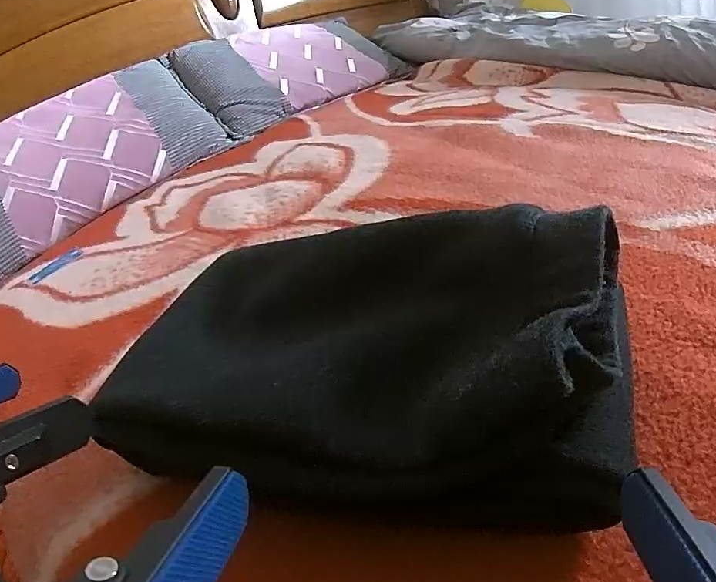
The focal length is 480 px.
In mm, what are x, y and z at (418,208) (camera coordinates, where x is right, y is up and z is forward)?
(56, 78, 439)

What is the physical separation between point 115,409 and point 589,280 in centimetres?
20.8

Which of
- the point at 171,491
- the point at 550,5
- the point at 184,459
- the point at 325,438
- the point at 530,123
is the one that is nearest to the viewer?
the point at 325,438

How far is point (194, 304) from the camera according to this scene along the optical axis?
0.256 metres

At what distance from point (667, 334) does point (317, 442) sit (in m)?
0.201

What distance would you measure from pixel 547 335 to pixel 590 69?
0.933m

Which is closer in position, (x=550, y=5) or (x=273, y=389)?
(x=273, y=389)

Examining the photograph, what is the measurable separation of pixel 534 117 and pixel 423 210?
13.29 inches

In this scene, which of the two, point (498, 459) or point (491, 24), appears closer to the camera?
point (498, 459)

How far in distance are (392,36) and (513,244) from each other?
130.6 centimetres

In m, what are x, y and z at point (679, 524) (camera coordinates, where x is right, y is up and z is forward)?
(0.063, -0.046, 0.070)

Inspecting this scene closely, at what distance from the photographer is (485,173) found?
1.576 feet

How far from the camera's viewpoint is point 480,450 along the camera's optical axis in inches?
5.47

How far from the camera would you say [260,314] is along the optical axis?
229 mm

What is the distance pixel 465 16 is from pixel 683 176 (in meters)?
1.363

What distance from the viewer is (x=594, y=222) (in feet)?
0.547

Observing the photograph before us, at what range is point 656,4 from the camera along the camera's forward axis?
3.759ft

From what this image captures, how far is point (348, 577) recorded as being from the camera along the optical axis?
0.519 ft

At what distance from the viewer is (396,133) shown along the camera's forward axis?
681 millimetres

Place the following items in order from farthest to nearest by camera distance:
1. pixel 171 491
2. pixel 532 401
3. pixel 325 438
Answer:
pixel 171 491
pixel 325 438
pixel 532 401

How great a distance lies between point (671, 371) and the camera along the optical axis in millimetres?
202

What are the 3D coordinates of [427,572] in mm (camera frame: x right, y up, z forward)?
(23, -104, 152)

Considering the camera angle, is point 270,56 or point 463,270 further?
point 270,56
